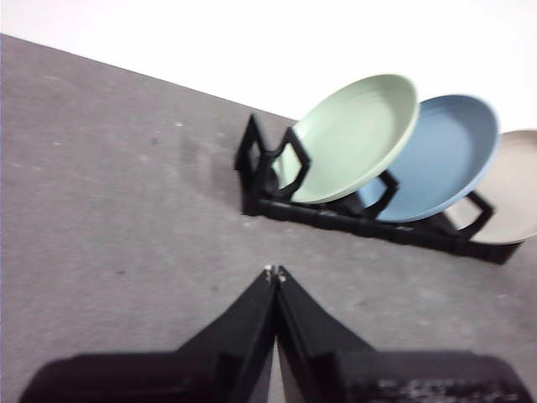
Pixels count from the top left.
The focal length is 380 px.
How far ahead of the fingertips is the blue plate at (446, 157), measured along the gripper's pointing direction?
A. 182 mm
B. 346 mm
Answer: B
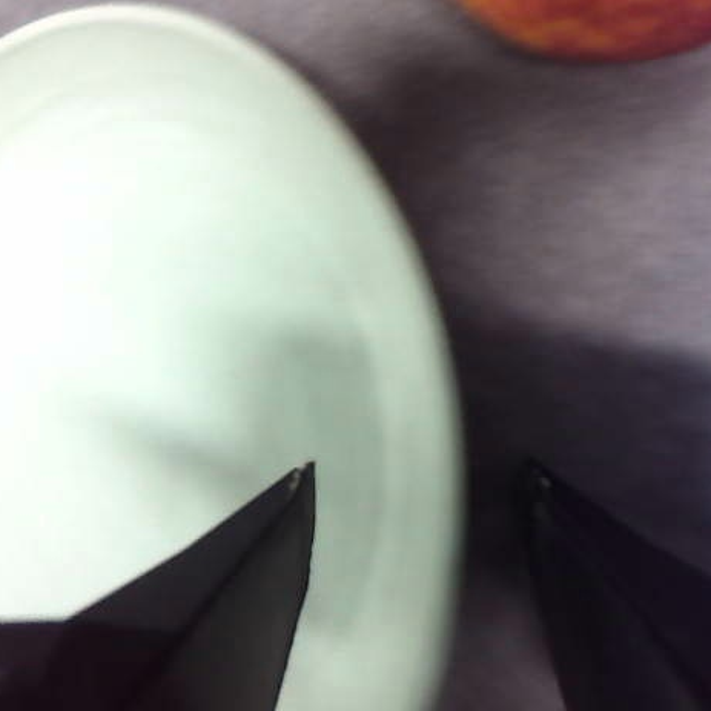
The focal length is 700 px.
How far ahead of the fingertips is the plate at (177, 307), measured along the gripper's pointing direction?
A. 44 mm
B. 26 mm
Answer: A
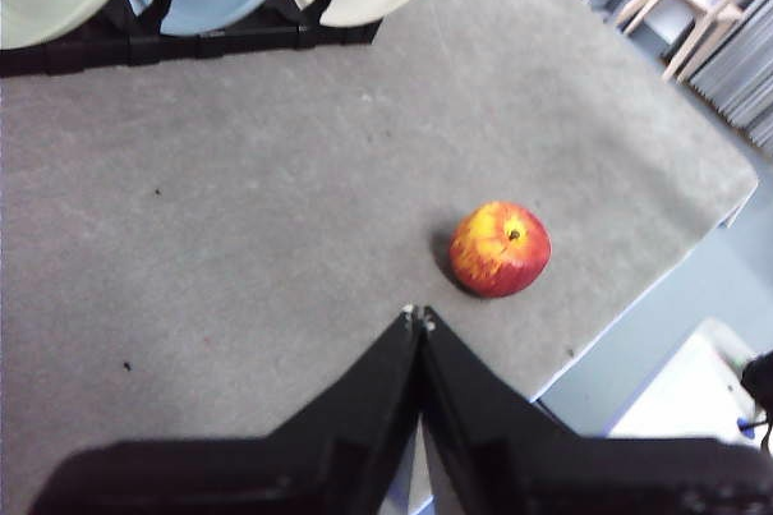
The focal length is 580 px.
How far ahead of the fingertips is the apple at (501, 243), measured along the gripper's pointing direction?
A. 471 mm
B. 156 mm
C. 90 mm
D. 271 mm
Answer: D
